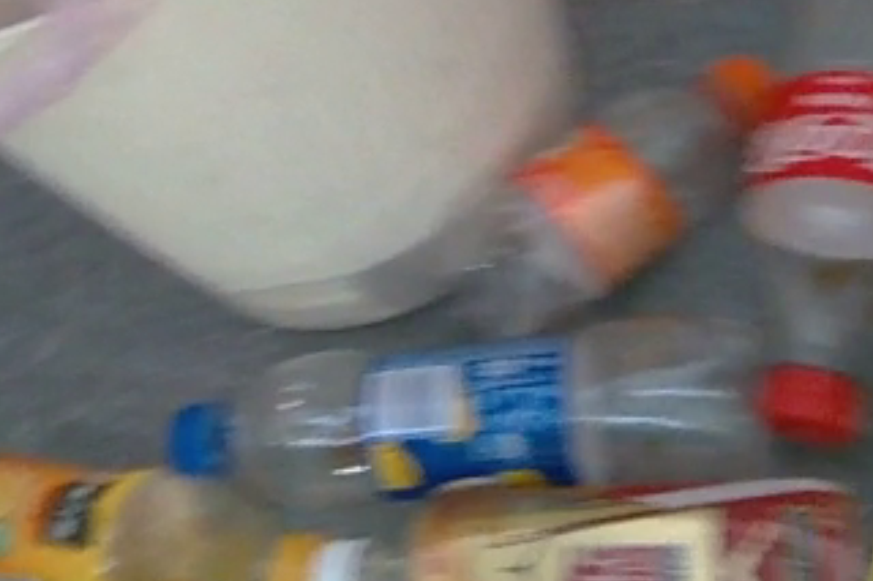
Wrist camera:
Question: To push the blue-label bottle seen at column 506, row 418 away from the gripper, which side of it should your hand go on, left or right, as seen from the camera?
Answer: left

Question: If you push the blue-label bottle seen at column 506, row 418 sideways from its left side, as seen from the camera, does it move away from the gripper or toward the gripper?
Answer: away from the gripper

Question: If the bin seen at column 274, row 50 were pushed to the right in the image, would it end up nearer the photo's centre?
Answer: yes

